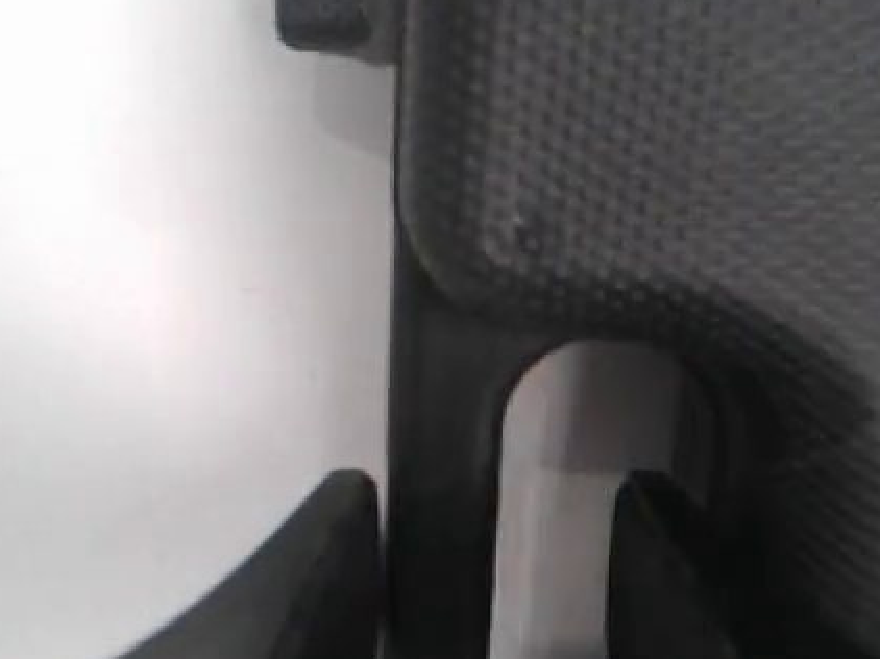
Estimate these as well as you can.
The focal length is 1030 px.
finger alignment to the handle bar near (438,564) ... 0.7 centimeters to the left, 0.8 centimeters up
